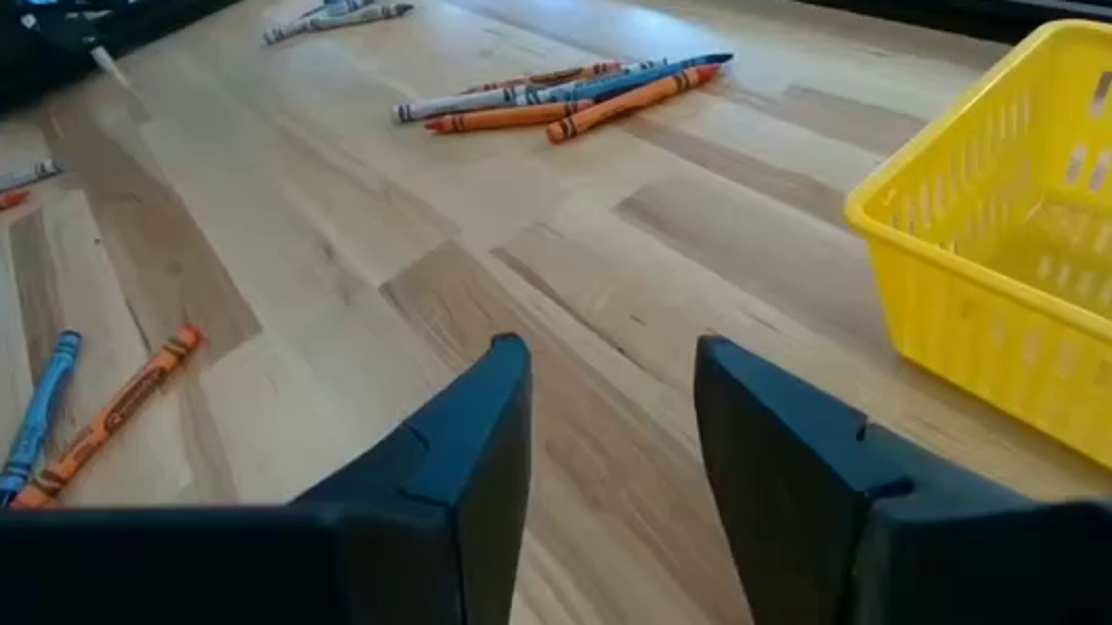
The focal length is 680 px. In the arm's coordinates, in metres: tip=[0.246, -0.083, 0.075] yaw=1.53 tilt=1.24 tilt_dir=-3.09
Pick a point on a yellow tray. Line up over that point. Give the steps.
Yellow tray: at (1033, 217)
Spot straight below the gripper: (695, 596)
Error right in the image: about 0.127 m
Error up in the image: about 0.105 m
Image right, in the arm's axes = (cos(yaw), sin(yaw)) = (cos(1.53), sin(1.53)) = (0.041, 0.999)
Image up, in the arm's axes = (-sin(yaw), cos(yaw)) = (-0.999, 0.041)
Move = error right * image right + error up * image up = 0.127 * (0.041, 0.999) + 0.105 * (-0.999, 0.041) = (-0.100, 0.131) m
New position = tip + move = (0.246, -0.083) + (-0.100, 0.131) = (0.146, 0.048) m
Distance to move = sqrt((-0.100)^2 + 0.131^2) = 0.165 m
Lined up before moving (within 0.02 m)? 0.165 >= 0.02, so no
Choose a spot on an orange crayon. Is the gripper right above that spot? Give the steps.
Orange crayon: at (53, 477)
Spot straight below the gripper: (695, 596)
Error right in the image: about -0.216 m
Error up in the image: about 0.056 m
Image right, in the arm's axes = (cos(yaw), sin(yaw)) = (cos(1.53), sin(1.53)) = (0.041, 0.999)
Image up, in the arm's axes = (-sin(yaw), cos(yaw)) = (-0.999, 0.041)
Move = error right * image right + error up * image up = -0.216 * (0.041, 0.999) + 0.056 * (-0.999, 0.041) = (-0.065, -0.213) m
New position = tip + move = (0.246, -0.083) + (-0.065, -0.213) = (0.181, -0.296) m
Distance to move = sqrt((-0.065)^2 + (-0.213)^2) = 0.223 m
Lined up (within 0.02 m)? 0.223 >= 0.02, so no
